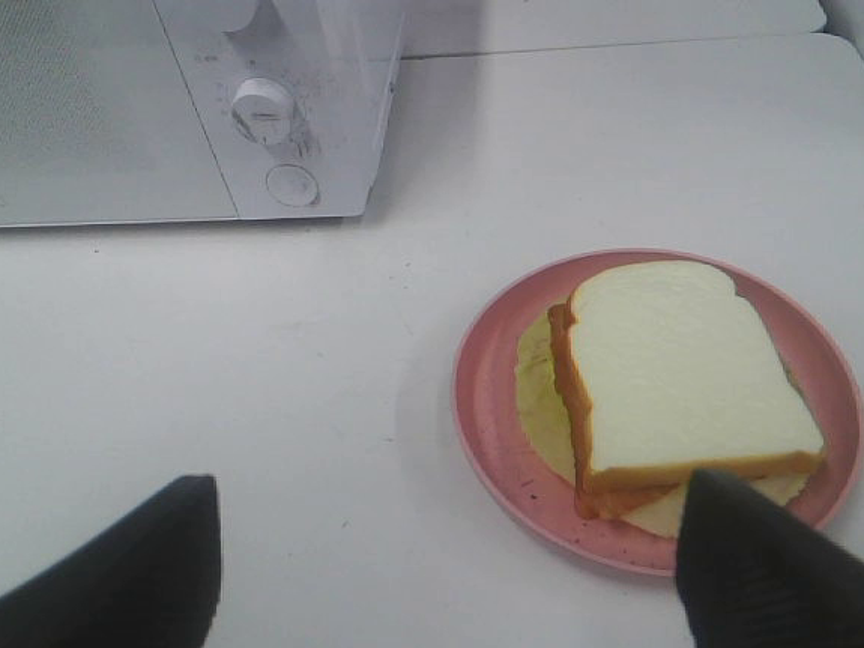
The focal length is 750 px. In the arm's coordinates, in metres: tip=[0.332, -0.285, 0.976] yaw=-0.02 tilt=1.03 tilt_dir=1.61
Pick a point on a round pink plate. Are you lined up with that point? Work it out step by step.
Round pink plate: pixel (487, 391)
Going straight down, the gripper lands: below the picture
Gap right in the picture ≈ 0.004 m
Gap up in the picture ≈ 0.184 m
Picture right, in the arm's axes = (cos(yaw), sin(yaw)) = (cos(-0.02), sin(-0.02)) = (1.000, -0.020)
Picture up, in the arm's axes = (-sin(yaw), cos(yaw)) = (0.020, 1.000)
Move = gap right × picture right + gap up × picture up = 0.004 × (1.000, -0.020) + 0.184 × (0.020, 1.000) = (0.008, 0.184) m
Target = tip + move = (0.332, -0.285) + (0.008, 0.184) = (0.340, -0.101) m
Distance to move = √(0.008² + 0.184²) = 0.184 m
Lined up (within 0.02 m)? 0.184 ≥ 0.02, so no
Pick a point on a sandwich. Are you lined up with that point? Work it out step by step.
Sandwich: pixel (675, 378)
Going straight down, the gripper lands: below the picture
Gap right in the picture ≈ 0.097 m
Gap up in the picture ≈ 0.159 m
Picture right, in the arm's axes = (cos(yaw), sin(yaw)) = (cos(-0.02), sin(-0.02)) = (1.000, -0.020)
Picture up, in the arm's axes = (-sin(yaw), cos(yaw)) = (0.020, 1.000)
Move = gap right × picture right + gap up × picture up = 0.097 × (1.000, -0.020) + 0.159 × (0.020, 1.000) = (0.100, 0.157) m
Target = tip + move = (0.332, -0.285) + (0.100, 0.157) = (0.432, -0.128) m
Distance to move = √(0.100² + 0.157²) = 0.186 m
Lined up (within 0.02 m)? 0.186 ≥ 0.02, so no
